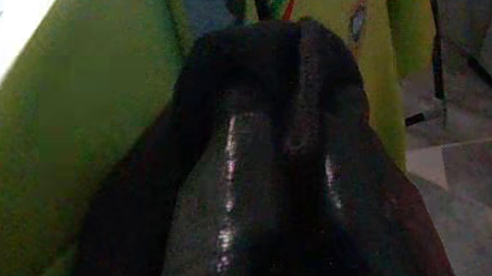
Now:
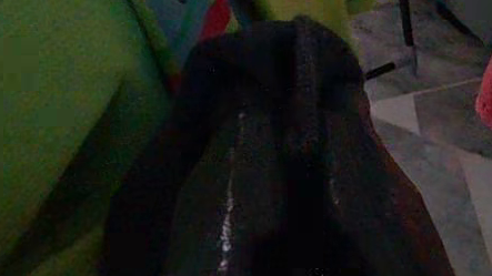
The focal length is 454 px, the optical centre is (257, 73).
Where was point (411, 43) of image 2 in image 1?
[441, 96]
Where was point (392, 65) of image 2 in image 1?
[421, 117]
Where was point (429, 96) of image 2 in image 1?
[457, 150]
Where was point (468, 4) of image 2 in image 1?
out of view
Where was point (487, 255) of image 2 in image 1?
out of view
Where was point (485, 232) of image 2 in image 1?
out of view
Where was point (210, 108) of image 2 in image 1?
on the gripper
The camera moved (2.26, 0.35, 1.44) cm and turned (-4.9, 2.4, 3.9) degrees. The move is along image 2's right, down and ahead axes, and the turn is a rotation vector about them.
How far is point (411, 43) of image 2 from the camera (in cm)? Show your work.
Same point in image 1: (441, 96)
Lens distortion: small
Corrected for the turn = (441, 96) rotated by (4.9, -2.4, -3.9) degrees = (419, 45)
Shift in x = 419 - 411 = 8 px, too small to triangulate
Estimated depth ~ 88.5 cm
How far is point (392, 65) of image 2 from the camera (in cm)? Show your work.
Same point in image 1: (421, 117)
Lens distortion: small
Corrected for the turn = (421, 117) rotated by (4.9, -2.4, -3.9) degrees = (401, 67)
Shift in x = 401 - 392 = 9 px, too small to triangulate
Estimated depth ~ 89.4 cm
